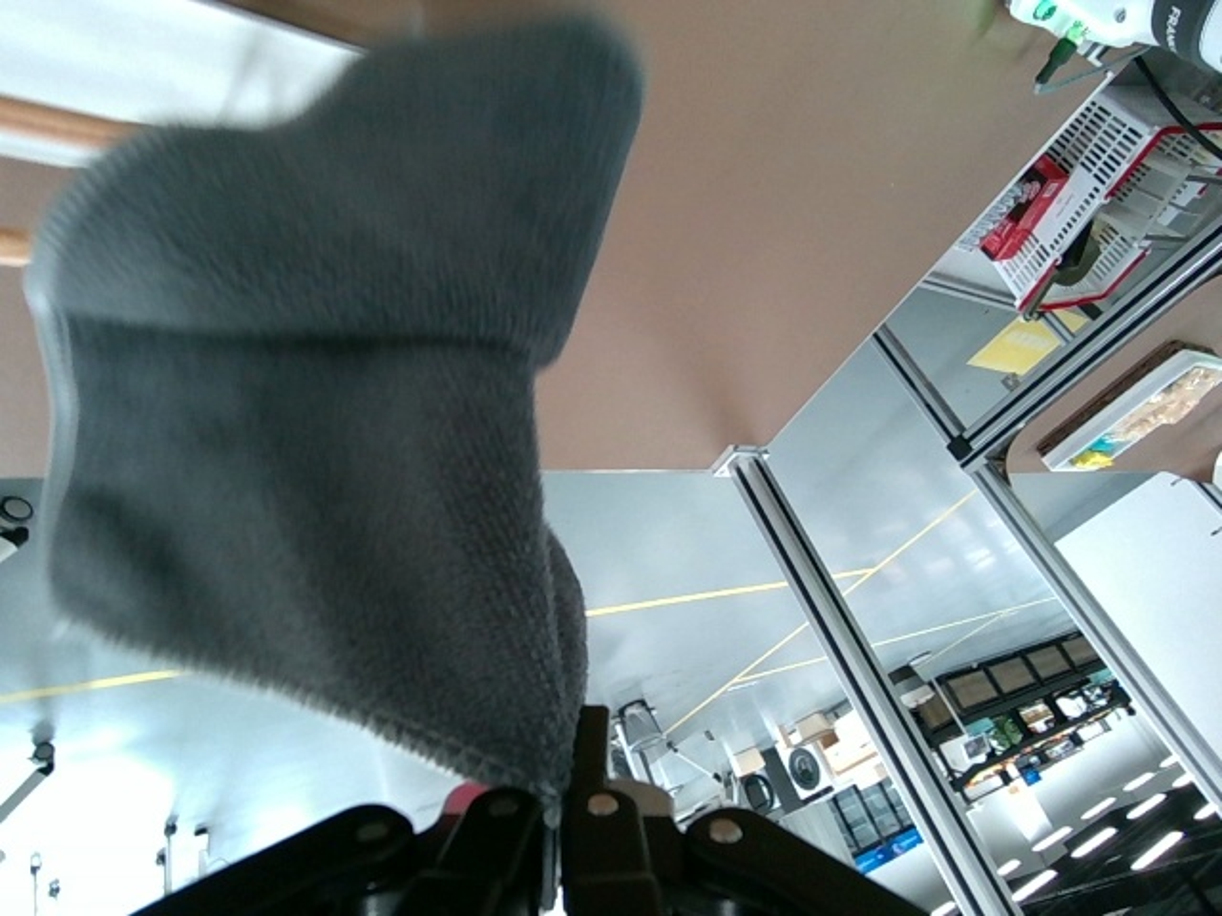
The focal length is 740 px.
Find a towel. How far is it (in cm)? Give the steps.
Location: (325, 401)
Endpoints: (45, 362), (533, 409)
Span in pixels = √((533 - 45)² + (409 - 362)²) = 490 px
True span ≈ 10.6 cm
Depth = focal length · true span / span in pixels = 740 · 10.6 / 490 = 16.0 cm
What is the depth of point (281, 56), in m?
0.392
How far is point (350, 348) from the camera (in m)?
0.170
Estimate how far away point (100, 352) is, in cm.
15.9
